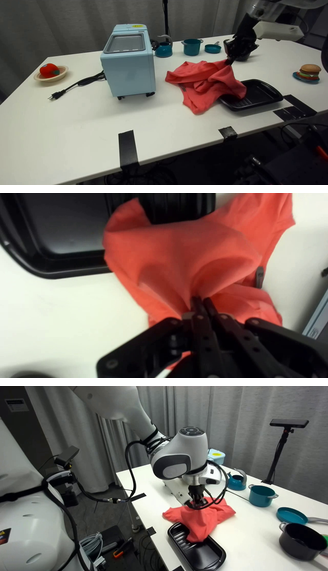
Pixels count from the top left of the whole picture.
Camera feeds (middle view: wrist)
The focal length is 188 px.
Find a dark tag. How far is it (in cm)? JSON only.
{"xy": [259, 277], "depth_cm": 33.0}
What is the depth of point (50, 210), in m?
0.230
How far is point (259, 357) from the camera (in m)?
0.083
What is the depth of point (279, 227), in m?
0.280
